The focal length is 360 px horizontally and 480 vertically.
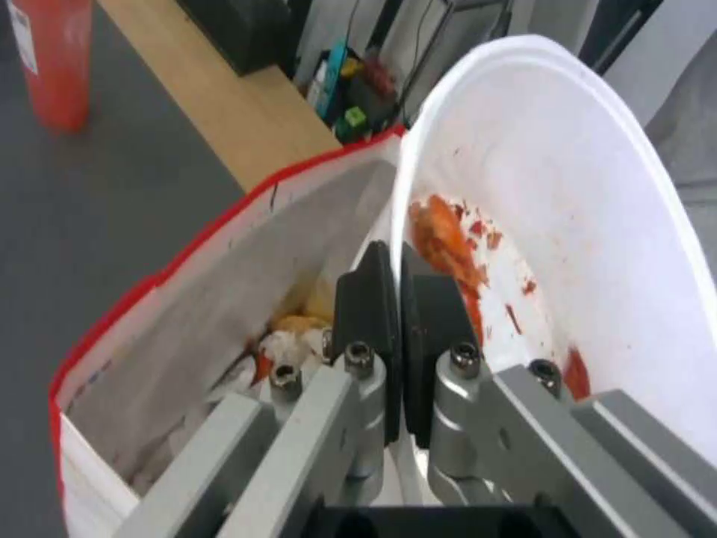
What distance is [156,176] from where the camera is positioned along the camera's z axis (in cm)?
52.3

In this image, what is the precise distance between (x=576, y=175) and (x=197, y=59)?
2.235 feet

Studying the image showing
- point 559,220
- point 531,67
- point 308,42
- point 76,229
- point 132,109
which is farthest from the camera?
point 308,42

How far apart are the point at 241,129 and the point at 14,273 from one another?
0.37m

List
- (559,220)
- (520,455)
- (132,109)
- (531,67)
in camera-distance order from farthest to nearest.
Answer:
(132,109), (559,220), (531,67), (520,455)

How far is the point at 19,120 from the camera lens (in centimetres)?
45.9

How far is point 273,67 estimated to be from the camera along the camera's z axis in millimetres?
790

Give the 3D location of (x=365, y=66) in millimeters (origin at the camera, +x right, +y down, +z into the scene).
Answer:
(18, -505, 1210)

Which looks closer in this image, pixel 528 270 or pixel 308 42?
pixel 528 270

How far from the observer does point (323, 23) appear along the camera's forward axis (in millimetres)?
1084

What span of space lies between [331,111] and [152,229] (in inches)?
29.92

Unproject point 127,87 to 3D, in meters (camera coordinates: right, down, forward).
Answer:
(-0.365, -0.211, 0.565)

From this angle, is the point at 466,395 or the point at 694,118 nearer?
the point at 466,395

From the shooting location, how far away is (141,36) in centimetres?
62.7

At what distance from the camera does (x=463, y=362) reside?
85 millimetres

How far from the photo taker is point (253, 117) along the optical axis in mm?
684

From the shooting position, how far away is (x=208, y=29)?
2.314ft

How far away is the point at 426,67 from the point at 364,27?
665 millimetres

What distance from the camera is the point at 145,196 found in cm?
50.2

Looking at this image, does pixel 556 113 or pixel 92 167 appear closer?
pixel 556 113

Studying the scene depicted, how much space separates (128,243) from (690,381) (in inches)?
21.55

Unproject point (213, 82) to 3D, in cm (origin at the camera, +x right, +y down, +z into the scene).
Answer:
(-27.3, -25.8, 67.1)

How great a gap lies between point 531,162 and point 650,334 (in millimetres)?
98
